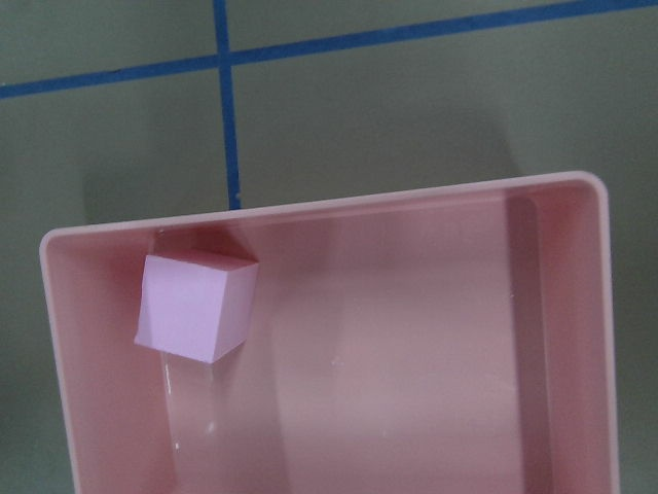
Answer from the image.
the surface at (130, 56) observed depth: 38.2 centimetres
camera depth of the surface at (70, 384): 30.7 centimetres
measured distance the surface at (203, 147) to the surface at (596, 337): 30.1 centimetres
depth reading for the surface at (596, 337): 25.1 centimetres
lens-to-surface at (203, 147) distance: 37.7 centimetres
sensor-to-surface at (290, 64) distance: 35.7 centimetres
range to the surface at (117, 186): 39.5 centimetres
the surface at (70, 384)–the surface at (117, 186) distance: 16.5 centimetres
